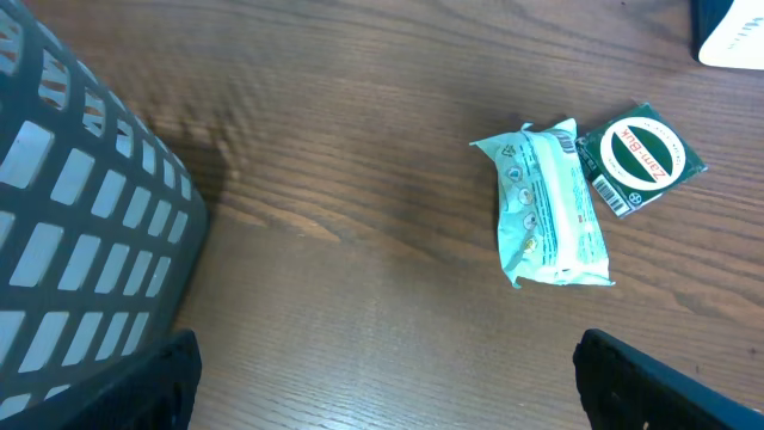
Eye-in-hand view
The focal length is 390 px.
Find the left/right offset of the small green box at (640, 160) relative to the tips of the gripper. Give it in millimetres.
Right by 185 mm
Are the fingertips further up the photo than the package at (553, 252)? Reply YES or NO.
NO
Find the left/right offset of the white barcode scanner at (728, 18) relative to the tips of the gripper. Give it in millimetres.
Right by 249 mm
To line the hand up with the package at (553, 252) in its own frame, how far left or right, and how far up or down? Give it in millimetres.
Right by 109 mm; down by 59 mm
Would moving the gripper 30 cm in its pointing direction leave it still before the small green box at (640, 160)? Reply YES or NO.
NO
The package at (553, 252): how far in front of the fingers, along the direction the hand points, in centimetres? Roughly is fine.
14 cm
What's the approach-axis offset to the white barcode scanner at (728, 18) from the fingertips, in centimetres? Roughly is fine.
24 cm
